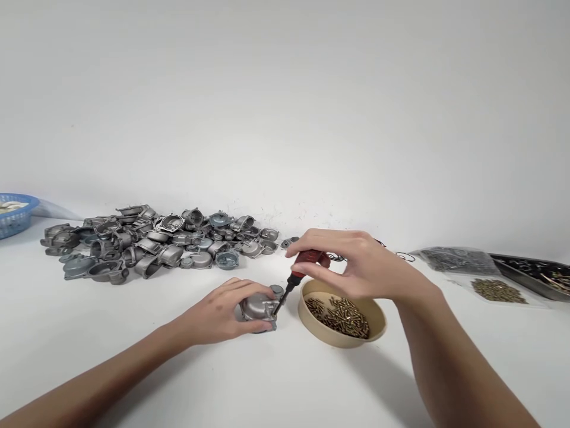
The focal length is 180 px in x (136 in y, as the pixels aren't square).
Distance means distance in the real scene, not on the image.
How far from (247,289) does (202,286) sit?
151mm

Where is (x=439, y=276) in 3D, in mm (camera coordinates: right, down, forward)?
(445, 247, 647)

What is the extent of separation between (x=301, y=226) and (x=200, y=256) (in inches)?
13.28

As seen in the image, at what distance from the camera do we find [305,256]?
216 mm

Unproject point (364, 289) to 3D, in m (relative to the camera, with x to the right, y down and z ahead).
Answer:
(0.070, 0.091, 0.185)

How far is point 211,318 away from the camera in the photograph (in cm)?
23.2

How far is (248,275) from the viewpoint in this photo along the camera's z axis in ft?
1.45

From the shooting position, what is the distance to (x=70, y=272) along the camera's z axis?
11.83 inches

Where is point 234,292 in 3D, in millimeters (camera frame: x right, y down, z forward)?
(-75, 153, 261)

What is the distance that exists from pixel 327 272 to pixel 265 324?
0.17 metres

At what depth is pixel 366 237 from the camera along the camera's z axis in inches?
8.00

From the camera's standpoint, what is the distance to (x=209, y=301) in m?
0.25

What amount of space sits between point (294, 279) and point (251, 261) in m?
0.28

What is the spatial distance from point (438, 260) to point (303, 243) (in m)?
0.69

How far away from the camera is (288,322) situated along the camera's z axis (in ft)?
1.14

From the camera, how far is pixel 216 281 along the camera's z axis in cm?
38.0

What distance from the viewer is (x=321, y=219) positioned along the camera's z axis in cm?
62.1
